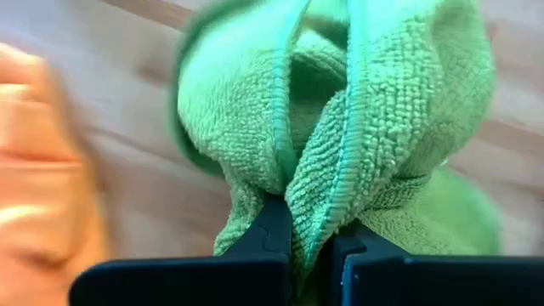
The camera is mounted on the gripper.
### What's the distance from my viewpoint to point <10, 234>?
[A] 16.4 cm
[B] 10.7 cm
A

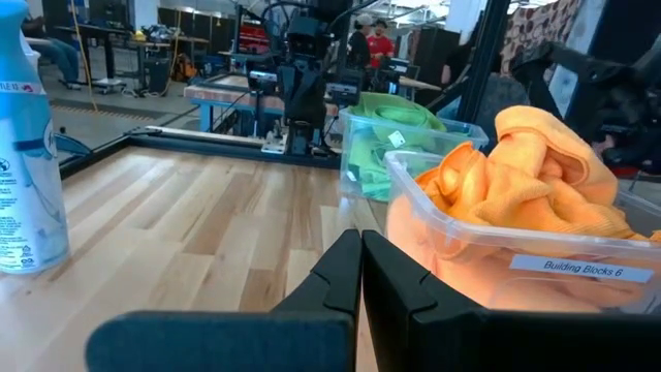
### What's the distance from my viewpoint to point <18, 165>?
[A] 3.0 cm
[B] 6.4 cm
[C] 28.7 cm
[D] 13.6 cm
C

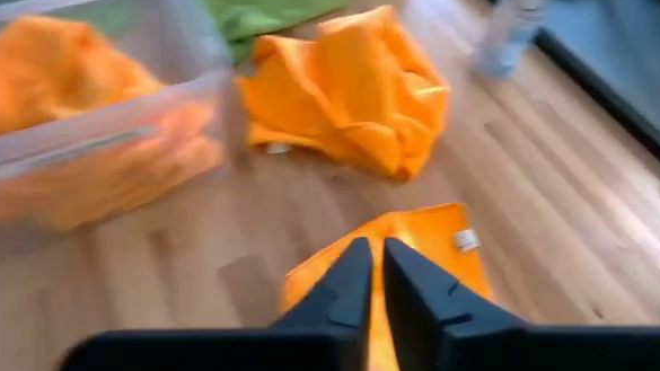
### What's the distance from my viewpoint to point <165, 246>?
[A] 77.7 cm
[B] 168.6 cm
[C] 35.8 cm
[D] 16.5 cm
C

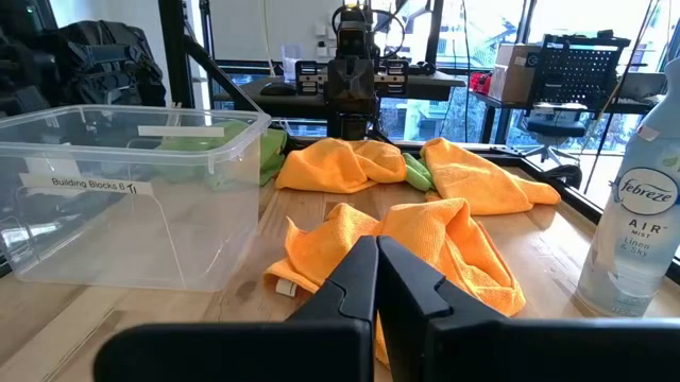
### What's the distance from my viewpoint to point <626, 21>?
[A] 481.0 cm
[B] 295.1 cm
B

